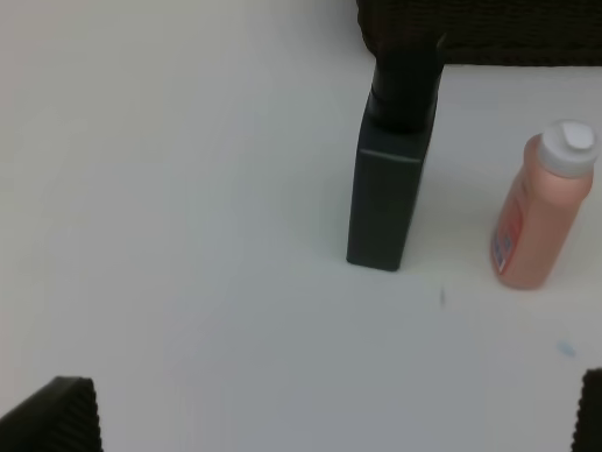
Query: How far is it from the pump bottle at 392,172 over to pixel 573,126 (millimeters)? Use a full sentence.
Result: The distance of the pump bottle at 392,172 from pixel 573,126 is about 93 mm.
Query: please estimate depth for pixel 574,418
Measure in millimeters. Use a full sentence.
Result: Looking through the camera, pixel 574,418 is about 385 mm away.
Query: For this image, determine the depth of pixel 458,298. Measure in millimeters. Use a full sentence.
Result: The camera sees pixel 458,298 at a depth of 427 mm.
